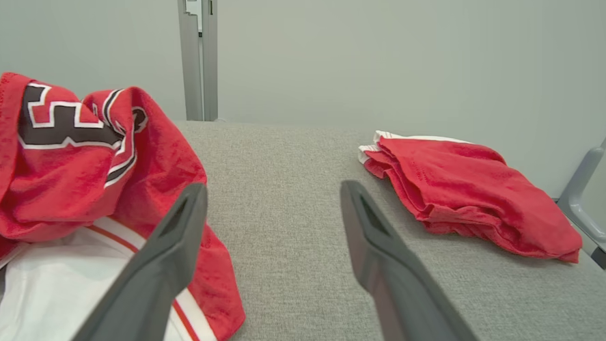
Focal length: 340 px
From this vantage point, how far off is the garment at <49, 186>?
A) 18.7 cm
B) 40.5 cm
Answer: A)
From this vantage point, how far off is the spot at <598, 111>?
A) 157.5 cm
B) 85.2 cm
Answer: B)
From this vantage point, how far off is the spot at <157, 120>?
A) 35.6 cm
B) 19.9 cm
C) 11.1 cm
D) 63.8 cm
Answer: B)
